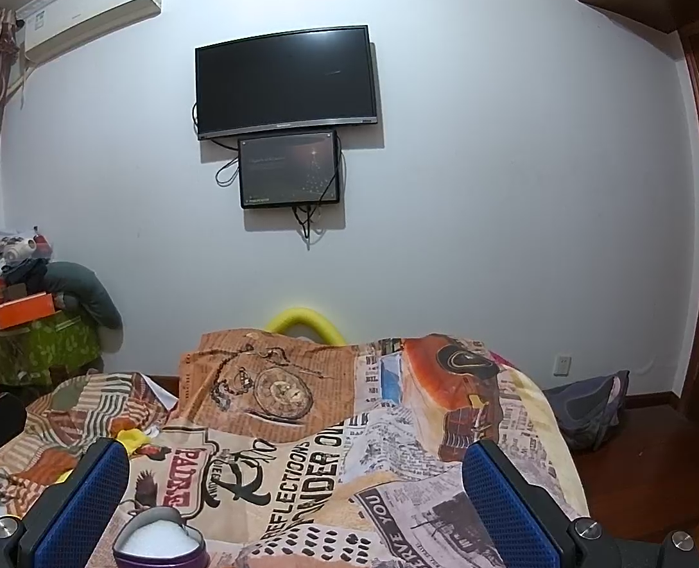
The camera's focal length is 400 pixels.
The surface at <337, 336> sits 1.7 metres from the camera.
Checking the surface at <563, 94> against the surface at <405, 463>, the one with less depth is the surface at <405, 463>.
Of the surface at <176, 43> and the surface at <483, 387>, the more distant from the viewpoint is the surface at <176, 43>.
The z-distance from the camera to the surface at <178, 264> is 1.7 metres.
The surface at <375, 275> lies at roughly 1.6 metres from the camera.
